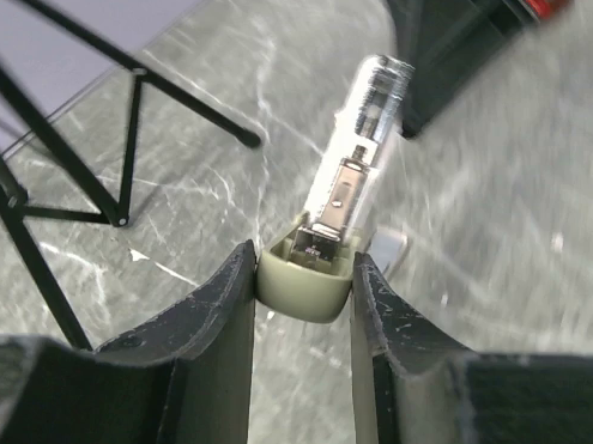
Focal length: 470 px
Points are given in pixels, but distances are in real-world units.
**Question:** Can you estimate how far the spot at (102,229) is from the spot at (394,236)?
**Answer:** It comes to 0.308 metres.

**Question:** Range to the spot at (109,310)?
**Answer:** The depth is 0.441 metres.

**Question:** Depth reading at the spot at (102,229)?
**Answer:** It's roughly 0.508 metres from the lens.

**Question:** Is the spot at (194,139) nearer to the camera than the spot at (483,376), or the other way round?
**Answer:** The closer one is the spot at (483,376).

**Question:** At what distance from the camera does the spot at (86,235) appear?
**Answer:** Looks like 0.509 metres.

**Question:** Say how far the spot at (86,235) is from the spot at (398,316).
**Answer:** The distance is about 0.476 metres.

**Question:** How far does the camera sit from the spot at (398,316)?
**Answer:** It's about 0.099 metres away.

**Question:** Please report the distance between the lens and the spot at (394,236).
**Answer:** That's 0.400 metres.

